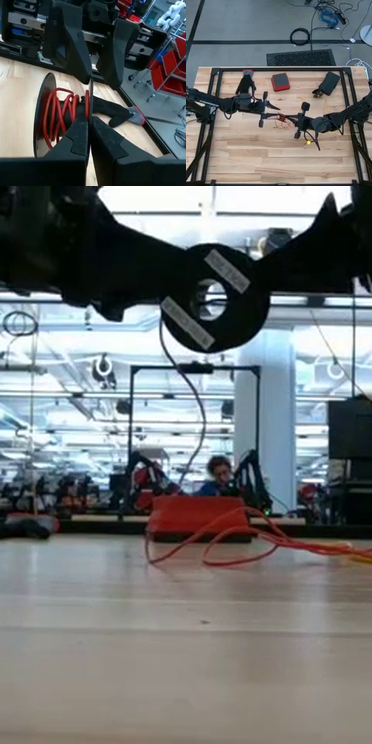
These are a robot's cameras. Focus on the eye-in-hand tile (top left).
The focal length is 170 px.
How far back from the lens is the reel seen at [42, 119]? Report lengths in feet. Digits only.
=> 0.4
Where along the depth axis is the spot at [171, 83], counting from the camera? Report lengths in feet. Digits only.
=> 10.3
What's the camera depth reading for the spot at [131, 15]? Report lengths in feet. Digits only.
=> 12.8
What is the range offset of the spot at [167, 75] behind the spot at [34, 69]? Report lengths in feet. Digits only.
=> 7.9
